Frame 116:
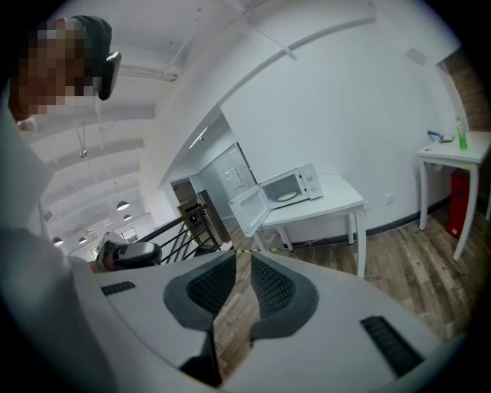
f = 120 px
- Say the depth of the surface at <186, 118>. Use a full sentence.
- The surface at <186, 118> has a depth from the camera of 1.65 m.
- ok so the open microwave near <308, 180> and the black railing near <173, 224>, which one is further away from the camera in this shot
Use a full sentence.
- Measured from the camera, the farther of the open microwave near <308, 180> and the black railing near <173, 224> is the black railing.
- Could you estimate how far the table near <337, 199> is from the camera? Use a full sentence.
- The image puts the table near <337, 199> at a depth of 0.60 m.
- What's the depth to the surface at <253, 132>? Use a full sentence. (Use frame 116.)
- The surface at <253, 132> has a depth from the camera of 1.24 m.
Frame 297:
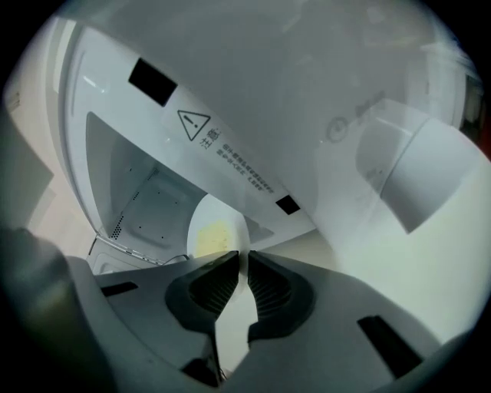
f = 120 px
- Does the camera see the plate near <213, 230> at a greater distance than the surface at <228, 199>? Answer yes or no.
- Yes.
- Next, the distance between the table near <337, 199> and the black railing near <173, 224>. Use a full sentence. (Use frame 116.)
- Between the table near <337, 199> and the black railing near <173, 224>, the distance is 2.06 m.
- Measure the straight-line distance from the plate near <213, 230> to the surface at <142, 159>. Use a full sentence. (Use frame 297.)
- The segment joining the plate near <213, 230> and the surface at <142, 159> has a length of 0.27 m.
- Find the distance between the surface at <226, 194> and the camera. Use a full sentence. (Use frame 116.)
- From where the picture was taken, the surface at <226, 194> is about 4.68 m away.
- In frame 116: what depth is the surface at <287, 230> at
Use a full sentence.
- Judging by eye, the surface at <287, 230> is 1.42 m from the camera.
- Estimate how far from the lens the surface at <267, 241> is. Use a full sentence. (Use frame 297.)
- The surface at <267, 241> lies at roughly 0.13 m from the camera.
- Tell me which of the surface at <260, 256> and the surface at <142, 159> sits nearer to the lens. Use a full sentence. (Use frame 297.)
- Of the surface at <260, 256> and the surface at <142, 159>, the shallower in depth is the surface at <260, 256>.
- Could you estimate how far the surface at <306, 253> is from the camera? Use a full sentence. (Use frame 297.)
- The camera is separated from the surface at <306, 253> by 0.13 m.
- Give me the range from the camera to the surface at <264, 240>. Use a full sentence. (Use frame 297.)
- Along the camera's viewing axis, the surface at <264, 240> is 0.13 m out.
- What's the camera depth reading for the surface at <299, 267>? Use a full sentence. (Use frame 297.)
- Seen from the camera, the surface at <299, 267> lies at a depth of 0.07 m.
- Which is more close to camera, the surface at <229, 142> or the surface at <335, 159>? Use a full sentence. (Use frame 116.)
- Of the surface at <229, 142> and the surface at <335, 159>, the one in front from the camera's view is the surface at <335, 159>.
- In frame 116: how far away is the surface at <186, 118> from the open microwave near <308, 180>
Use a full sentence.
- The open microwave near <308, 180> and the surface at <186, 118> are 2.10 m apart.
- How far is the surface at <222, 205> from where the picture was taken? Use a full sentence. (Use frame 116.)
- The surface at <222, 205> appears at a camera distance of 5.00 m.
